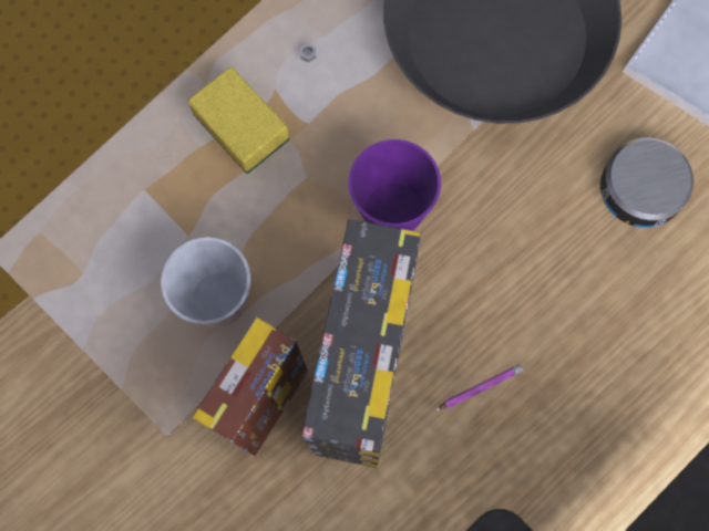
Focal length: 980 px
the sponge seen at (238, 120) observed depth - 97.4 centimeters
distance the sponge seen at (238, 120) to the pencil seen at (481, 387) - 35.3 centimeters
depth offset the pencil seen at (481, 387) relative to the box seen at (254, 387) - 15.0 centimeters
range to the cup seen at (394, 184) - 98.7 centimeters
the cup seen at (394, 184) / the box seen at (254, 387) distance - 29.9 centimeters
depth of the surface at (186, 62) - 203.2 centimeters
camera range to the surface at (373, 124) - 100.9 centimeters
